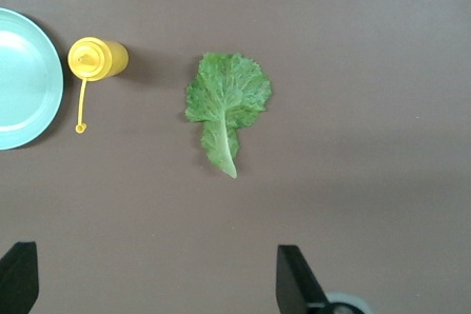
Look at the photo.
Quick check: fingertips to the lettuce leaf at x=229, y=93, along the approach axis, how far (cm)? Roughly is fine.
41

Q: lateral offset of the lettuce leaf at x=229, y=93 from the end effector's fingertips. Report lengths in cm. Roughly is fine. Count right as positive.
7

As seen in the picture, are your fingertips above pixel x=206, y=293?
yes

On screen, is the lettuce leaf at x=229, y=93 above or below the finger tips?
above

